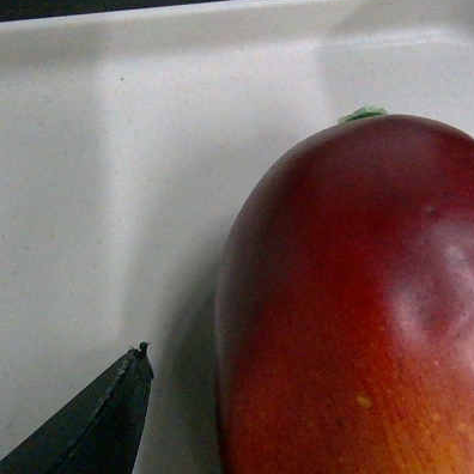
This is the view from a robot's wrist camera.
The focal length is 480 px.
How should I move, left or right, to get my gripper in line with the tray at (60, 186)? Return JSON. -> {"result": "left"}
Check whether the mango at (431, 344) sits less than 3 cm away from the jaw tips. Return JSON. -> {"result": false}
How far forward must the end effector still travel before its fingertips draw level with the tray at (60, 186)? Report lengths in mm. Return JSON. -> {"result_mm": 32}
